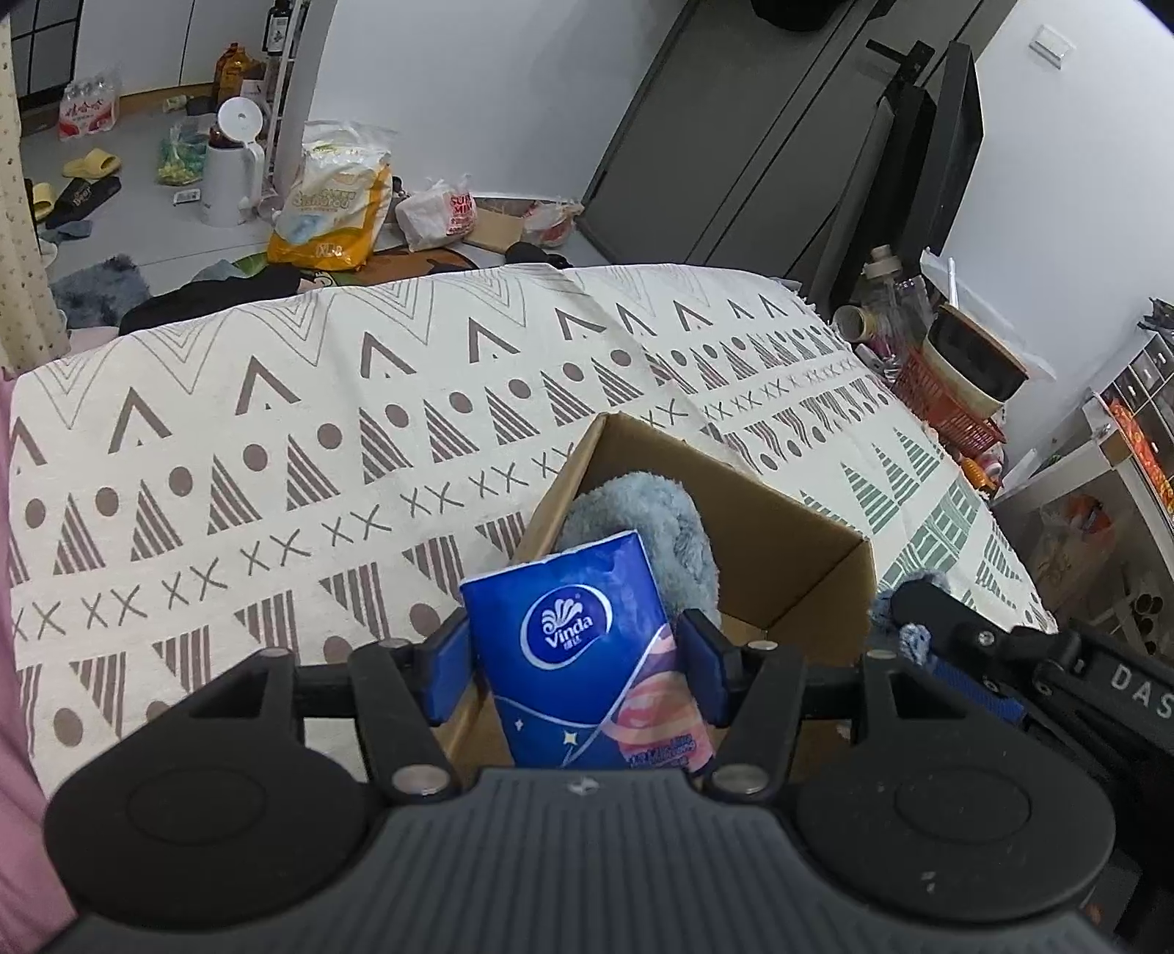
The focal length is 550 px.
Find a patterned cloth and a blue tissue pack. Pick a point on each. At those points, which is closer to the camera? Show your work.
Patterned cloth: at (299, 472), depth: about 26.7 cm
Blue tissue pack: at (572, 637), depth: about 12.5 cm
Compare the depths: 12.5 < 26.7
Closer: blue tissue pack
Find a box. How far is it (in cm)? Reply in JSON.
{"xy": [797, 581], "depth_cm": 27.6}
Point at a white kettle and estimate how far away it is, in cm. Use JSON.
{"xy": [234, 170], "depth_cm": 87.6}
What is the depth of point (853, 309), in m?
0.77
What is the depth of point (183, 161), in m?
0.96
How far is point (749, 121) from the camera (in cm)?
108.9
